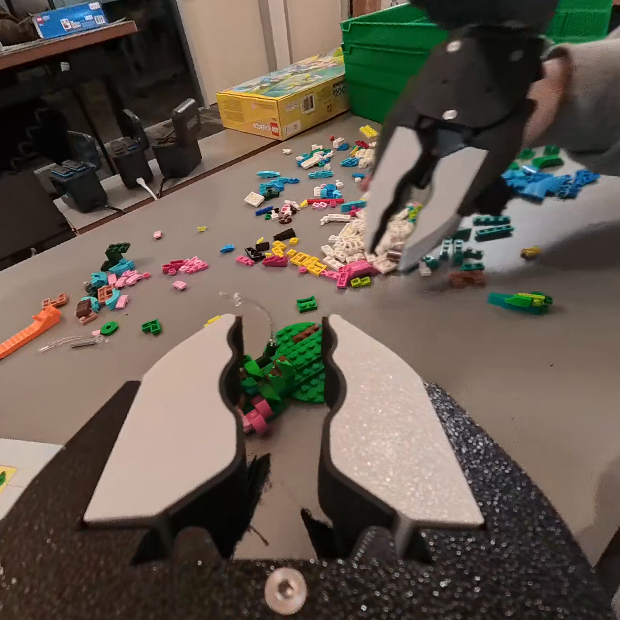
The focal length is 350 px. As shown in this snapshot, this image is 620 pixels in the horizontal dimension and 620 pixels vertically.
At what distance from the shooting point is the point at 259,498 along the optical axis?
19.1 centimetres

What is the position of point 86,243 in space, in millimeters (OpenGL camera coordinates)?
(-294, 84, -448)

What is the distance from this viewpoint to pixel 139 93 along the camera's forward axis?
350.4 cm

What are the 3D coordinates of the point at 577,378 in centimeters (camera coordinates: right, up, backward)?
(16.5, -4.5, -23.4)

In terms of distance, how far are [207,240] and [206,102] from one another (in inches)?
162.46

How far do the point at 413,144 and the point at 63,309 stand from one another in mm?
357

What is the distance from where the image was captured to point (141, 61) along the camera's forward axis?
3418 millimetres

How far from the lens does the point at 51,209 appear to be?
52.6cm

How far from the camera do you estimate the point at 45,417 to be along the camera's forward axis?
0.247 metres

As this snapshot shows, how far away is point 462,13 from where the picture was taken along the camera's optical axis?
0.635 ft

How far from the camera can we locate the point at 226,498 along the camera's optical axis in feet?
0.217

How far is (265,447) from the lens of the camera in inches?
8.45

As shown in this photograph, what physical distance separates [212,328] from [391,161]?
0.231 m

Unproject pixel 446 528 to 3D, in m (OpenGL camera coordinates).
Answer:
(0.023, -0.038, -0.060)

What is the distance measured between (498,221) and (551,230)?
0.044 meters

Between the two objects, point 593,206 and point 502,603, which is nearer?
point 502,603

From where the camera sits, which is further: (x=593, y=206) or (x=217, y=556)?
(x=593, y=206)

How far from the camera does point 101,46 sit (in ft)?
4.655

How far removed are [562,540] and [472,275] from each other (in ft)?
0.901

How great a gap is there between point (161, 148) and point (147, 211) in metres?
0.116
